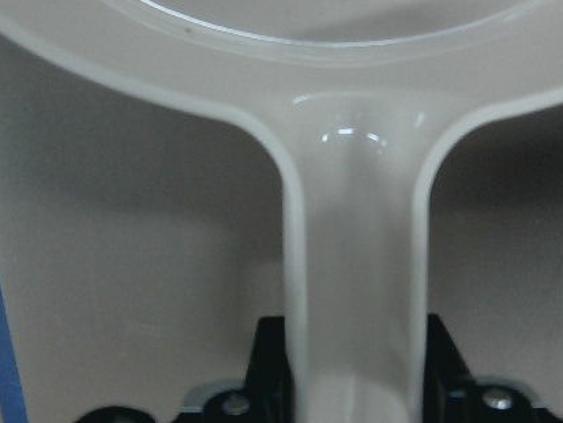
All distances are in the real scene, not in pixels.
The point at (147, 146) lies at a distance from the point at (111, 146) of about 0.5 in.
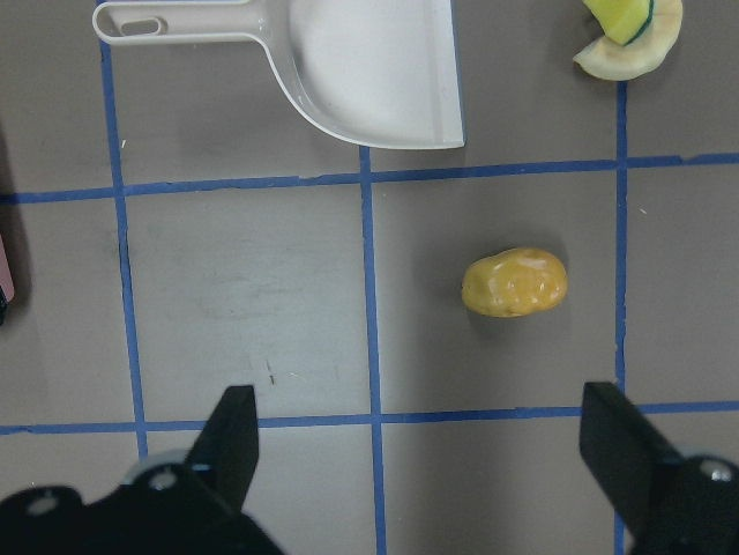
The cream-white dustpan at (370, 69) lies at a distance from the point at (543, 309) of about 10.6 in.
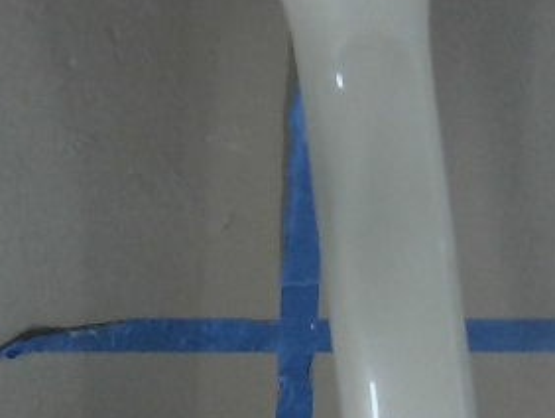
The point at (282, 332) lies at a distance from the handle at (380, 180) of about 3.5 in.
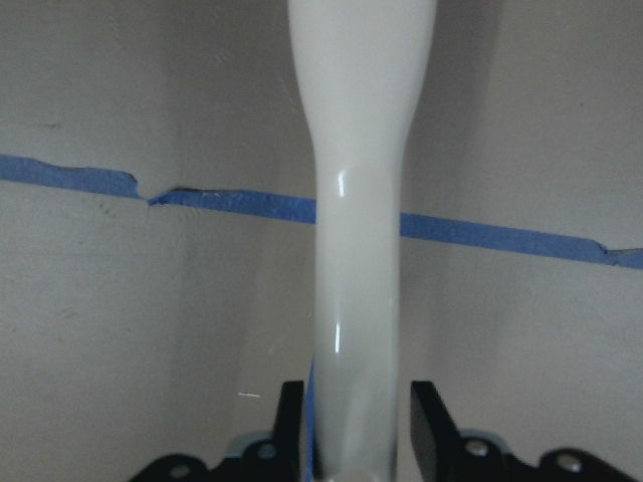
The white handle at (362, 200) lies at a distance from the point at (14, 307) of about 6.5 in.
